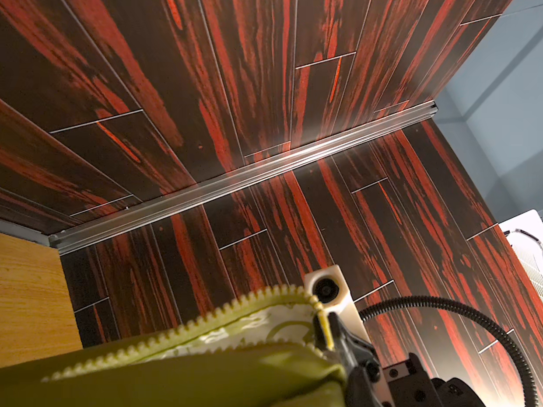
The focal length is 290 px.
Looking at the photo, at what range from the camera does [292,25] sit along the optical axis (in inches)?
15.94

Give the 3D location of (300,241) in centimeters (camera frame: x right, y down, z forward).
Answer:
(7.5, 8.6, 69.0)

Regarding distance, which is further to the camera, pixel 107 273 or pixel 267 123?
pixel 107 273

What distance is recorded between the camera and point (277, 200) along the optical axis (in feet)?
2.387

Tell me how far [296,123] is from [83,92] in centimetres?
34.8

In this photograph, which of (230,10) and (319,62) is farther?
(319,62)

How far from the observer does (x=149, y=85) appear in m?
0.429

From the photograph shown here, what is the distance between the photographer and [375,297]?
634 mm

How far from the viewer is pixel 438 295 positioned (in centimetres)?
62.3

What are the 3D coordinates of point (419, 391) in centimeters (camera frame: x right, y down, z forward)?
(8.9, 10.7, 15.9)

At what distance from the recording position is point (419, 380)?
164 millimetres

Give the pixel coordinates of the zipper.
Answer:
(188, 336)

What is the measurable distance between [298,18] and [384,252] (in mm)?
489

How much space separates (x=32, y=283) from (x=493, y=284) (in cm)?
91.2

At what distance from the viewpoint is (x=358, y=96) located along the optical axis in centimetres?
61.7

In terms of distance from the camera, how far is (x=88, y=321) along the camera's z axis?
66.6 cm

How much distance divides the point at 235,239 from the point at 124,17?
0.440 meters

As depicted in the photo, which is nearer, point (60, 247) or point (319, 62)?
point (319, 62)
